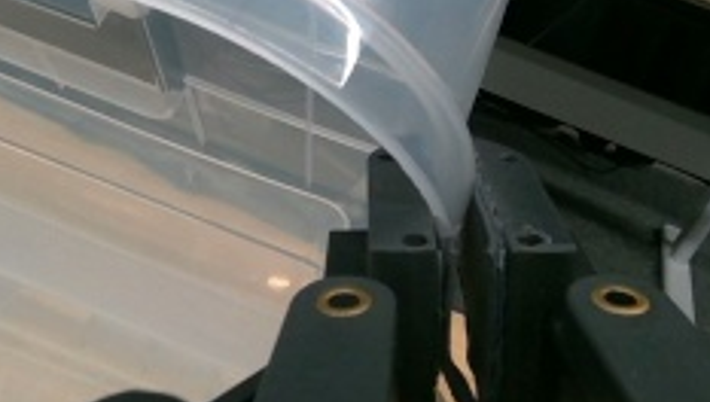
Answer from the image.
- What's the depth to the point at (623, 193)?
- about 189 cm
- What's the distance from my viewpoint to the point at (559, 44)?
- about 181 cm
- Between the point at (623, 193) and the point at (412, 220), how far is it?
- about 196 cm
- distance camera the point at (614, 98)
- about 154 cm
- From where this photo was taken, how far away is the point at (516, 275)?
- about 8 cm
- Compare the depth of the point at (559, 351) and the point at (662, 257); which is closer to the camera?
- the point at (559, 351)
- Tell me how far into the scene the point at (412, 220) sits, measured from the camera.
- about 9 cm
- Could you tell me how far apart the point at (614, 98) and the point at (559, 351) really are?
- about 160 cm
